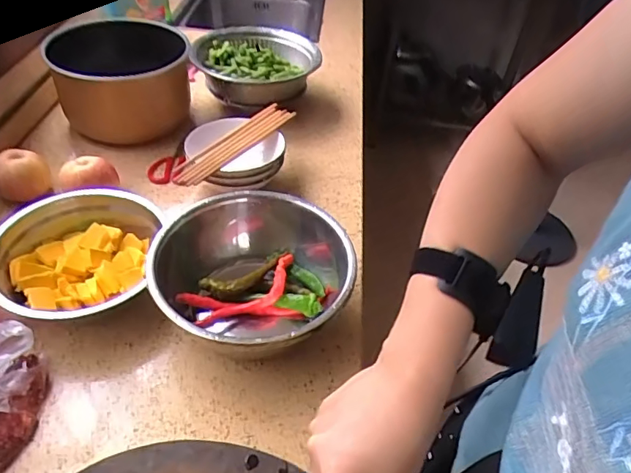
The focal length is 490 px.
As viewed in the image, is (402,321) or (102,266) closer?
(402,321)

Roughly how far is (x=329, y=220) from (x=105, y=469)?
1.168 ft

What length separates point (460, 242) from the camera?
0.37 m

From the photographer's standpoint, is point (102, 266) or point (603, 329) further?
point (102, 266)

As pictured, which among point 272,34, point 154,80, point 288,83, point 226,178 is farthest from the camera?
point 272,34

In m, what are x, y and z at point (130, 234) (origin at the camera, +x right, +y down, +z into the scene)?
(-0.252, -0.002, 0.672)

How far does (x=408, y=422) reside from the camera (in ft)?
1.04

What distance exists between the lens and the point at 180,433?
20.16 inches

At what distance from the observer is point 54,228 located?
673 mm

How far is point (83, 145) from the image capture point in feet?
2.89

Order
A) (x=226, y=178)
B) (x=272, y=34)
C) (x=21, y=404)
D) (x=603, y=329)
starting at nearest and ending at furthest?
(x=603, y=329) → (x=21, y=404) → (x=226, y=178) → (x=272, y=34)

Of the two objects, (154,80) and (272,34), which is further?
(272,34)

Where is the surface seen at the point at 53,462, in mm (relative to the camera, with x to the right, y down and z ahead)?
(-256, 220, 481)

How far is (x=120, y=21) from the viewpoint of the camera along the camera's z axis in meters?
0.99

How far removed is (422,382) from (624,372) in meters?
0.14

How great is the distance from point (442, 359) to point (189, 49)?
74.5cm

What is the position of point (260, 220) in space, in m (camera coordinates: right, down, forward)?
(-0.075, -0.022, 0.677)

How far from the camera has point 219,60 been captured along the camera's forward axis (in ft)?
3.32

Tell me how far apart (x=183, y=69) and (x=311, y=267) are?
0.46 m

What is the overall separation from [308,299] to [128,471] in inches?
10.66

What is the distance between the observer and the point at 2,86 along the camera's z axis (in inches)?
35.77

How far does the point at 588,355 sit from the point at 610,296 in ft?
0.09

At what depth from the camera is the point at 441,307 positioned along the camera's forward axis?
1.093ft
